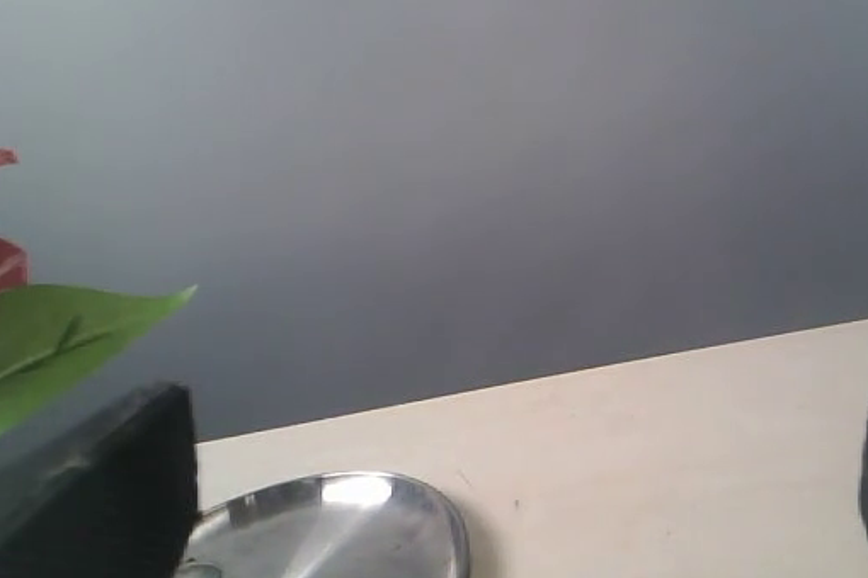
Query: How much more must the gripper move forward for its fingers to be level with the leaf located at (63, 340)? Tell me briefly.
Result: 12.2 cm forward.
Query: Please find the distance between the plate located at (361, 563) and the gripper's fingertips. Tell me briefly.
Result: Roughly 44.7 cm.
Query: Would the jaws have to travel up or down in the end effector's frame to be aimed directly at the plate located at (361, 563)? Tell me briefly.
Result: It's down.
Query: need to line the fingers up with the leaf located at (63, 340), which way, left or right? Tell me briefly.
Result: Left for the leaf located at (63, 340).
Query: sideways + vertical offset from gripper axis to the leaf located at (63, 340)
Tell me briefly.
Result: Move the gripper 13.8 cm left and 4.7 cm down.
